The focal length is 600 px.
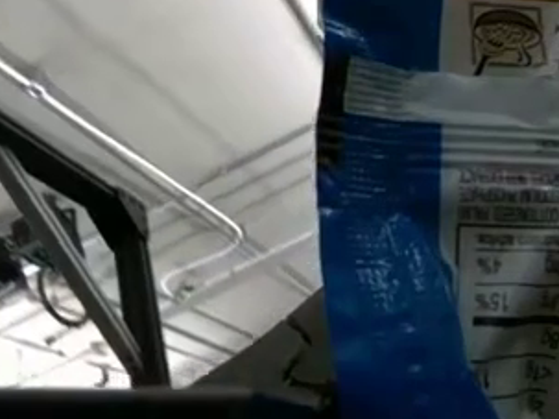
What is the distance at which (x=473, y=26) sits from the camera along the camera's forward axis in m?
0.07

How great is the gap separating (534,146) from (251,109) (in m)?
2.59

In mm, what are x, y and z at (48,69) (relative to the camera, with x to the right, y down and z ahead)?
(-790, -497, 2251)

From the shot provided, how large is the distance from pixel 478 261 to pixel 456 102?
0.77 inches

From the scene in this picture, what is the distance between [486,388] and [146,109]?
2.53 meters

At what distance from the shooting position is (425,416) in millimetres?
63

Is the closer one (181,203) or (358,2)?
(358,2)

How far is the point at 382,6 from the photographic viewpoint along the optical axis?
0.237ft

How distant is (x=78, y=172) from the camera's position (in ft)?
2.60

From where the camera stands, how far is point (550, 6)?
0.07 metres

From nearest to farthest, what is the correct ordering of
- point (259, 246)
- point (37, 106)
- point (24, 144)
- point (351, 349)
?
point (351, 349)
point (24, 144)
point (37, 106)
point (259, 246)

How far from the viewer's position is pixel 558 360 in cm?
6.6

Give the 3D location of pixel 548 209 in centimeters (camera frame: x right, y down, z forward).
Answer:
(3.2, 0.0, 6.7)

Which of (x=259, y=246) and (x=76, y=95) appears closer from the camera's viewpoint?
(x=76, y=95)

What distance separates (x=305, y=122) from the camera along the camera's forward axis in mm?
2754

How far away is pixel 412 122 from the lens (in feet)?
0.23

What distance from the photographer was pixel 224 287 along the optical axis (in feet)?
11.98

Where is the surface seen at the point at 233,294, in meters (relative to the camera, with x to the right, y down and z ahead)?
(-0.254, 0.502, 3.748)

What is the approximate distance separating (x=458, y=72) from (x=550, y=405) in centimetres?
4.1

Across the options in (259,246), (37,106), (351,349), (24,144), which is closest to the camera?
(351,349)

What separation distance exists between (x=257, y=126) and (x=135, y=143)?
1.660ft

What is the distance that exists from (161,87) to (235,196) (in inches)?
31.30
